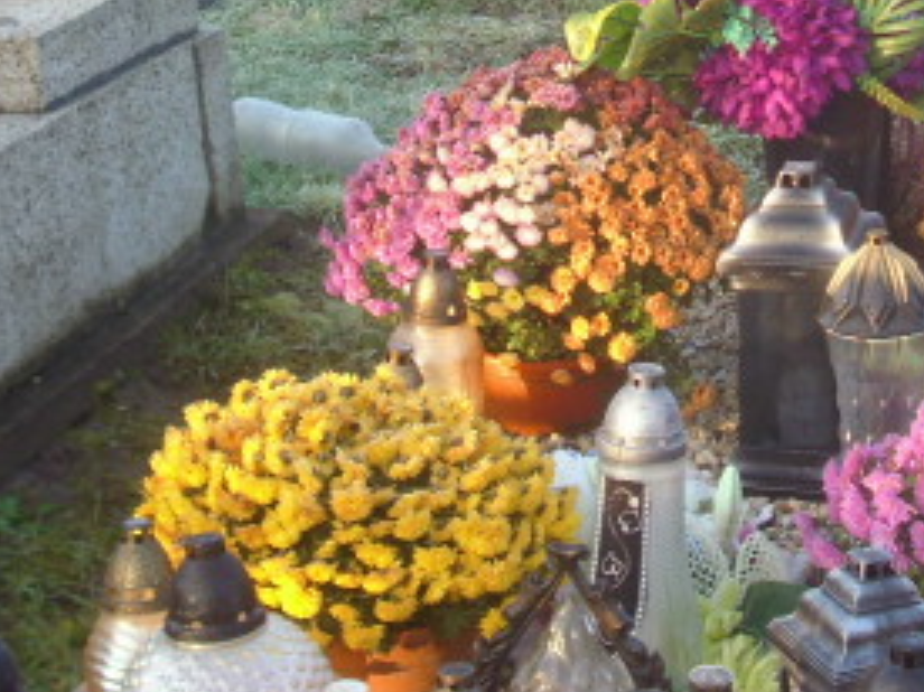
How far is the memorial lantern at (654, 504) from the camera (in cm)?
294.0
